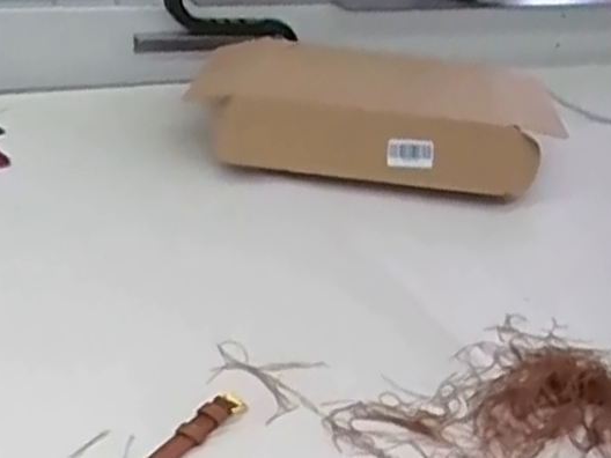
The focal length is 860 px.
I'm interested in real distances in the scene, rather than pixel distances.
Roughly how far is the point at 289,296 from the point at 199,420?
16.1cm

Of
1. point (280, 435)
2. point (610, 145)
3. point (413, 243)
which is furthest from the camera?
point (610, 145)

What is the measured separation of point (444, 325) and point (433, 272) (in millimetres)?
79

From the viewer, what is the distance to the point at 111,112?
1.00m

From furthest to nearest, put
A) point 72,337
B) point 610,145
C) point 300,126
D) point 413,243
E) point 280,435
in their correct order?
point 610,145, point 300,126, point 413,243, point 72,337, point 280,435

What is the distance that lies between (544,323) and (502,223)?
0.648 ft

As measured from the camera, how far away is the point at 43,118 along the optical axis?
39.48 inches

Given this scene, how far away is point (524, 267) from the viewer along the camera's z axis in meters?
0.81

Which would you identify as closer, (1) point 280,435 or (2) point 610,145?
(1) point 280,435

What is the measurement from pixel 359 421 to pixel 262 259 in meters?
0.20

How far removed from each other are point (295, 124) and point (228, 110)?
7.4 centimetres

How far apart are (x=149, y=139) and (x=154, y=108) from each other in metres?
0.04

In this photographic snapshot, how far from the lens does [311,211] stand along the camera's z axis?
0.84 meters

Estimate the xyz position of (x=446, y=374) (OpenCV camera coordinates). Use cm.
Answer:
(10.7, 11.1, 65.6)

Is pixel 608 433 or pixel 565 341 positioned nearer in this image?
pixel 608 433

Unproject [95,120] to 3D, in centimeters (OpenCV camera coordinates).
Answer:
(-24.2, -12.5, 100.0)

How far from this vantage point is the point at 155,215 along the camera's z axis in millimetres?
848

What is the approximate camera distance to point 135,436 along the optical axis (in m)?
0.59

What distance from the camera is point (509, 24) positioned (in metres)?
1.36

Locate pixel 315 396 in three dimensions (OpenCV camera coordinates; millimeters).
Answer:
(7, 123, 637)

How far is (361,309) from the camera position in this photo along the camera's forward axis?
72.1 centimetres

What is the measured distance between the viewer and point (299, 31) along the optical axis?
121.7cm

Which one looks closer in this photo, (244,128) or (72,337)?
(72,337)
